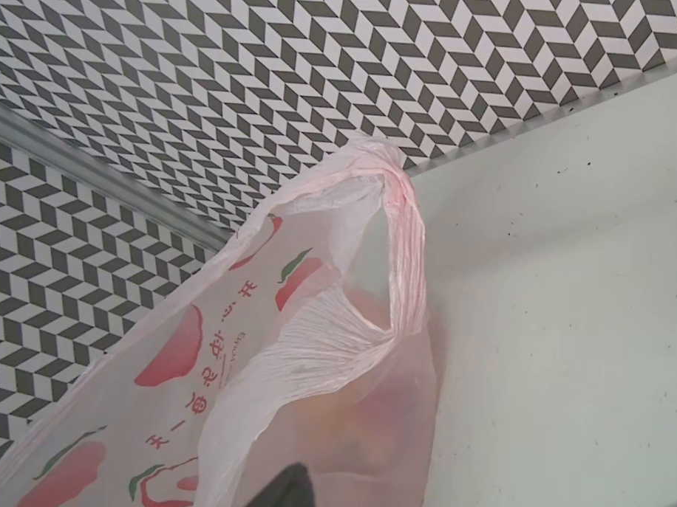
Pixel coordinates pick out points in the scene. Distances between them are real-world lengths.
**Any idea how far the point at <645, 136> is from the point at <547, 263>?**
13.8 centimetres.

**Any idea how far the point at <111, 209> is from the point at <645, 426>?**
83.0 centimetres.

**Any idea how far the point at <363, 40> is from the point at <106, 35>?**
29.5 centimetres.

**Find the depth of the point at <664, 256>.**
32.1 centimetres.

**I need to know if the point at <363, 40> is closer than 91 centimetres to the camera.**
Yes.

